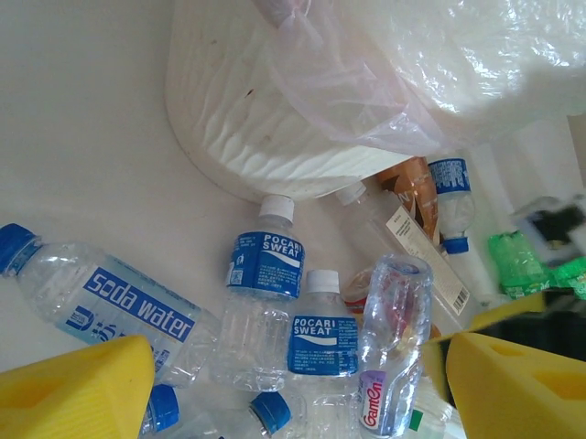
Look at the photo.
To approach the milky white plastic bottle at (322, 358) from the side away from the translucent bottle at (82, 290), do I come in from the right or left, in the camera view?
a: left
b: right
b
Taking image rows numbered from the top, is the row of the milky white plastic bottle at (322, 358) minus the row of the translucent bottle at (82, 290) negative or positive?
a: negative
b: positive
b
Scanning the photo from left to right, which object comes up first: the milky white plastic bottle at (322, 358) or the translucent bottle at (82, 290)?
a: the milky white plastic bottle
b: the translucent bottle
b
